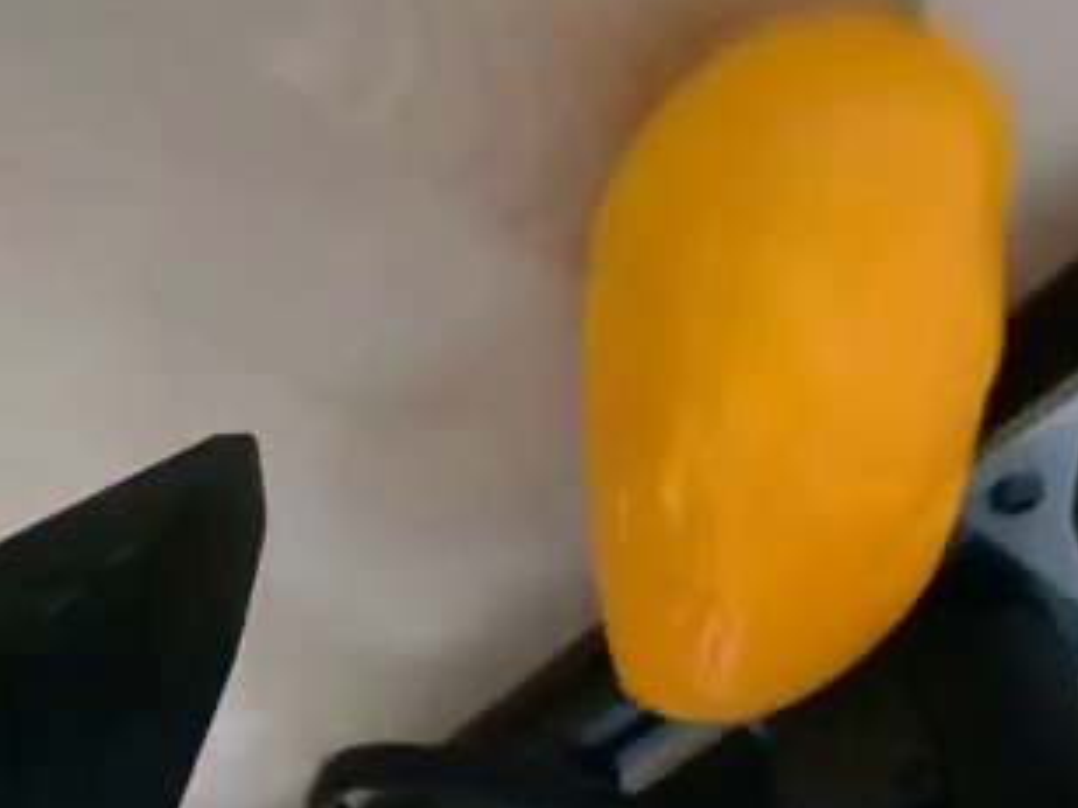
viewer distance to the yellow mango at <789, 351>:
14.5 cm.
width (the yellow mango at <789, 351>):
5.8 cm.
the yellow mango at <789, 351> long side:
9.9 cm.
